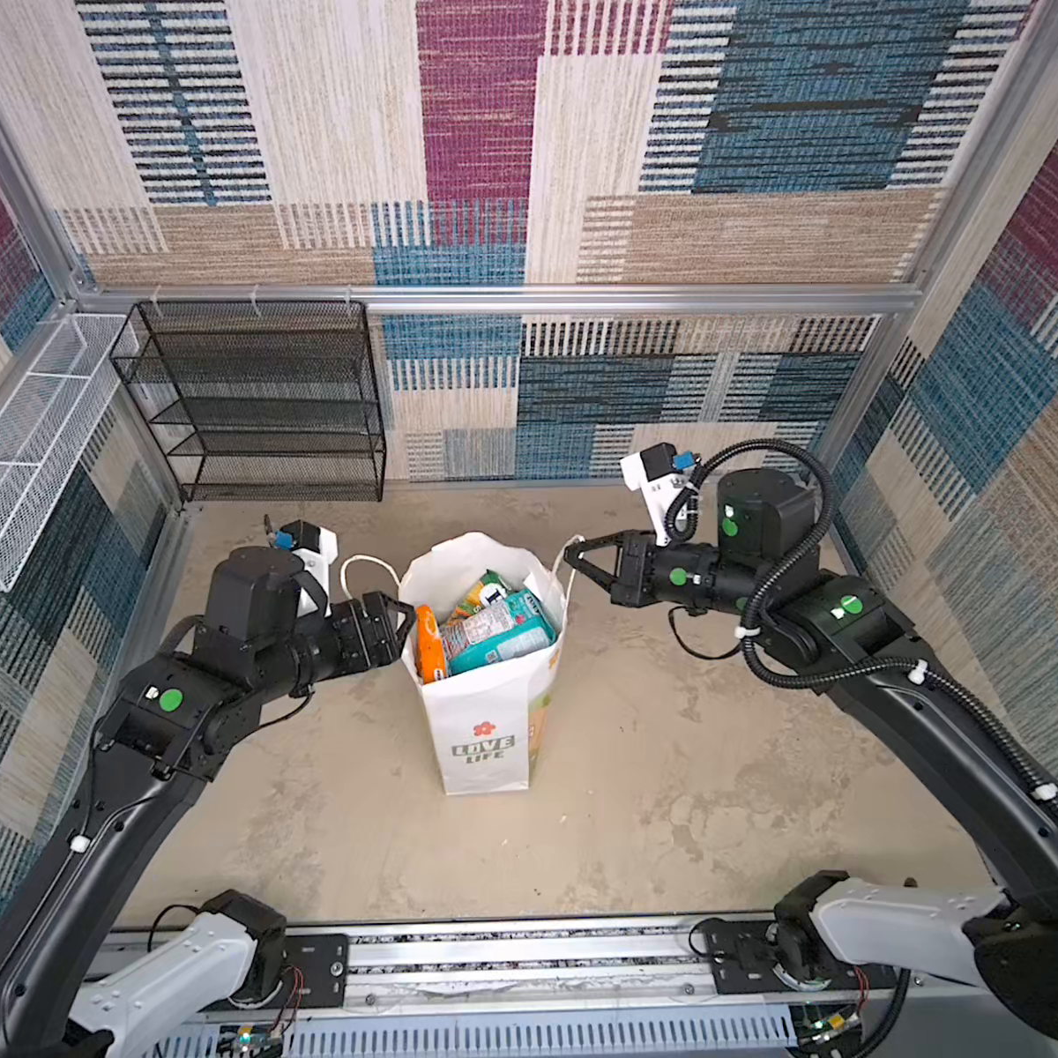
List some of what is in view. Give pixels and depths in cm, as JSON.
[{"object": "black wire shelf rack", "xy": [246, 400], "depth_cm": 112.4}]
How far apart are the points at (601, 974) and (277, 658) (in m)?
0.54
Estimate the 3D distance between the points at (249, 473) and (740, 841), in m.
0.99
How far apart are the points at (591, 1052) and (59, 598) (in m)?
0.86
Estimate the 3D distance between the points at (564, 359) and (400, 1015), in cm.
92.5
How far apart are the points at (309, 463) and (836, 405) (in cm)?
94.1
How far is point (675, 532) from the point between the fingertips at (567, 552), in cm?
12.0
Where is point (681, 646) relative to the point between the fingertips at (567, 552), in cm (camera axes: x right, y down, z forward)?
9.6, 8.6, -6.6
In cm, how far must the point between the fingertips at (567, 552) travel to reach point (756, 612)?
21.2
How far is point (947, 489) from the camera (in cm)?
94.6
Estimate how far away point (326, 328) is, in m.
1.02
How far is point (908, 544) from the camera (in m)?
1.04
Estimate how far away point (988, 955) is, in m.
0.45
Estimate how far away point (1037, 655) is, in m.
0.80
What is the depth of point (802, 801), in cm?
87.3
